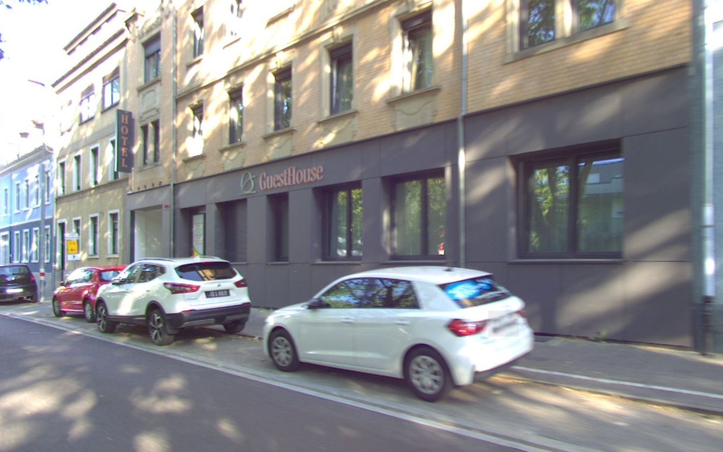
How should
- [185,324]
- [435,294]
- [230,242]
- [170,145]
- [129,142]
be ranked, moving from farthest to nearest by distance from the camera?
[129,142] → [170,145] → [230,242] → [185,324] → [435,294]

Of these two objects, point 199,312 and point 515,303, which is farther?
point 199,312

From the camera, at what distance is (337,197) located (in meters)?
14.1

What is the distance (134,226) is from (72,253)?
19.8ft

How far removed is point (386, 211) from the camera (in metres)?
12.1

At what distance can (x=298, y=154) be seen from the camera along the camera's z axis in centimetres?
1403

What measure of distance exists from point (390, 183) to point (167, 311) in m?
5.74

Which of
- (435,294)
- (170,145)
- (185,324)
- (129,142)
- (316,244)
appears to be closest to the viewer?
(435,294)

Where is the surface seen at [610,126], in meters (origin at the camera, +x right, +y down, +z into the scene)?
(4.15, -1.61, 8.33)

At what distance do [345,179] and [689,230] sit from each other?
25.3 feet

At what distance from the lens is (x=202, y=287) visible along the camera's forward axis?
953 cm

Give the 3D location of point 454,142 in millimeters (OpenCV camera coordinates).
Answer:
(1965, -1698, 10653)

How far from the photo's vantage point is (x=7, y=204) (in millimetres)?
37713

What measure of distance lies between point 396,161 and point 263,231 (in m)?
5.37

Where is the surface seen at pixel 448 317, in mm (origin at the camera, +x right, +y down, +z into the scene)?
(939, 951, 5358)

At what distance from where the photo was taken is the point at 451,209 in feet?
34.6

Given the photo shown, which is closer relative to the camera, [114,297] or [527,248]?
[527,248]

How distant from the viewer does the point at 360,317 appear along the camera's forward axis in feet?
20.2

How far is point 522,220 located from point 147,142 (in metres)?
17.4

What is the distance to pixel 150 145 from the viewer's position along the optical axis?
20963 mm

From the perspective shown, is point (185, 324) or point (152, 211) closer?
point (185, 324)

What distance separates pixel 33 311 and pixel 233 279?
11083 mm

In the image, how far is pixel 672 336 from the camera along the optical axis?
294 inches
